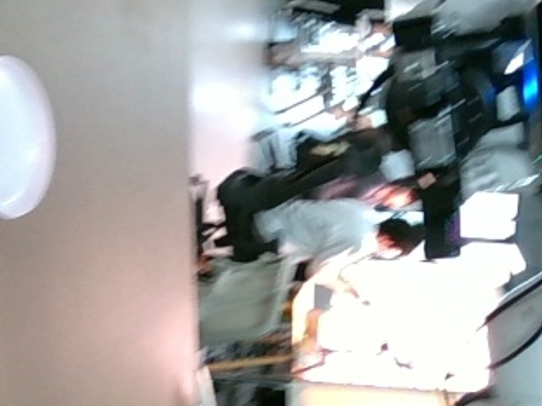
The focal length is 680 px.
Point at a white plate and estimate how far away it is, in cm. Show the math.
Position in the image: (0, 115)
Edge pixels: (2, 56), (2, 217)
Span in the image = 217 − 56 = 161 px
True span ≈ 18.8 cm
Depth = focal length × true span / span in the image = 680 × 18.8 / 161 = 79.4 cm
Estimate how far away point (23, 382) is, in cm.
89.0
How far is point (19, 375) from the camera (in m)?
0.88
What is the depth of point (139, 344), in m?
1.28
